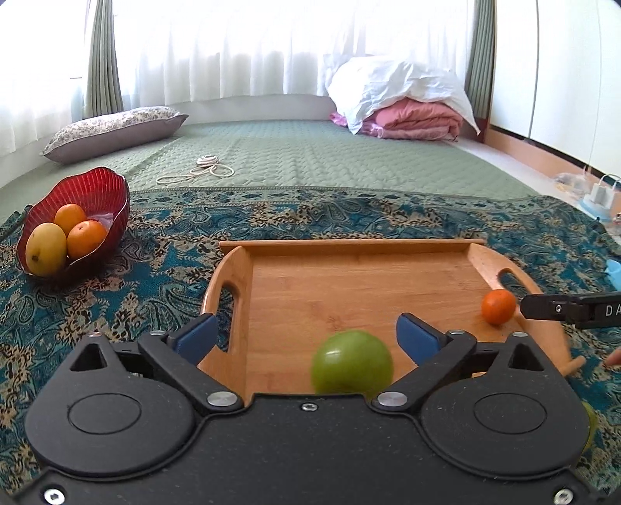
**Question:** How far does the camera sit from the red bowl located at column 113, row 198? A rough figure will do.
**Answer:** 0.4 m.

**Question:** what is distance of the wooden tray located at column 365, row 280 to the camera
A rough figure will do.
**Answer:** 0.3 m.

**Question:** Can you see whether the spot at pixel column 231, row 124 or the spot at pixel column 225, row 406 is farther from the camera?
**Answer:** The spot at pixel column 231, row 124.

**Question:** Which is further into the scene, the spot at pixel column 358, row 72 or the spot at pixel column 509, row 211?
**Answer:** The spot at pixel column 358, row 72.

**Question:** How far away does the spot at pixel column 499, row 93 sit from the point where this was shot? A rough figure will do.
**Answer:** 1.2 m.

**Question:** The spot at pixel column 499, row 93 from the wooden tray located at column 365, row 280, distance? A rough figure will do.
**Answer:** 1.7 m.

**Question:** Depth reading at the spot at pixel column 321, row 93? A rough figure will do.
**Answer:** 1.4 m.

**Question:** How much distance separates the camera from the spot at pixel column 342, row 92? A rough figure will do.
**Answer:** 1.3 m.

